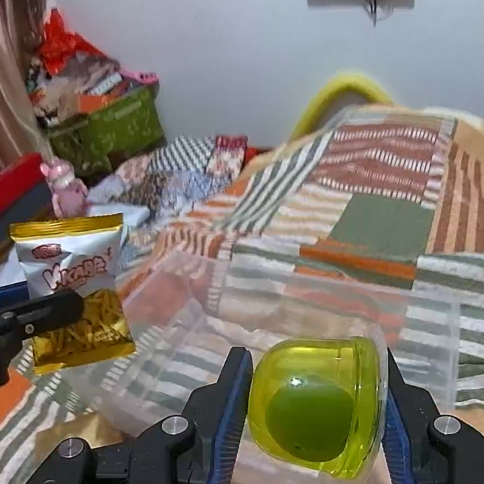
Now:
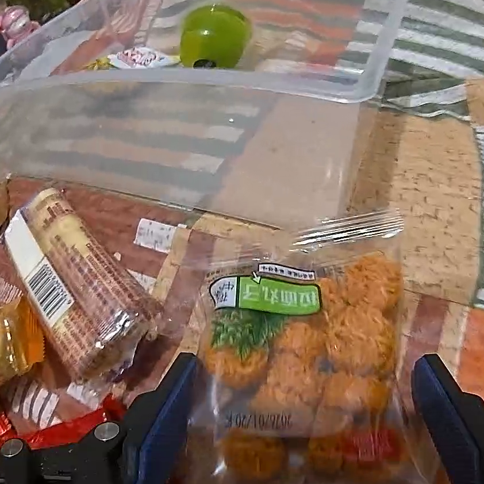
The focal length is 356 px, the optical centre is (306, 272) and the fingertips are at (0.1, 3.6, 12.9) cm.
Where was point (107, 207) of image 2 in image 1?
out of view
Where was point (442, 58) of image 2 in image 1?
[473, 341]
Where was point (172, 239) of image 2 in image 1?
out of view
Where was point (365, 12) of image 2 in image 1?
[414, 299]
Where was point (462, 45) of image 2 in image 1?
out of view
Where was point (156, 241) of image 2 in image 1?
out of view
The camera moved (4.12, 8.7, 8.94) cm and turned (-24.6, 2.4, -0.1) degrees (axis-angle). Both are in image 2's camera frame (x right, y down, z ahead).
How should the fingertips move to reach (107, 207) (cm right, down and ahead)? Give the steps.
In image 1: out of view, so can't triangulate
Depth ≈ 15.6 cm
Right of the camera ≈ -10.0 cm
Down from the camera ≈ -3.3 cm
From the fingertips = (right, down, depth) - fingertips = (-10.0, -3.3, 15.6) - (0.1, 3.6, 12.9) = (-10.1, -6.9, 2.7) cm
Would the fingertips close on that exact spot? no
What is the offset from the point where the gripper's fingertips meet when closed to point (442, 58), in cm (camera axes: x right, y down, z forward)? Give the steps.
In image 1: (473, 341)
Lens distortion: too large to triangulate
Depth ≈ 20.5 cm
Right of the camera ≈ 9.6 cm
Down from the camera ≈ -15.1 cm
From the fingertips = (right, down, depth) - fingertips = (9.6, -15.1, 20.5) - (0.1, 3.6, 12.9) = (9.5, -18.7, 7.6) cm
Would the fingertips close on that exact spot? no
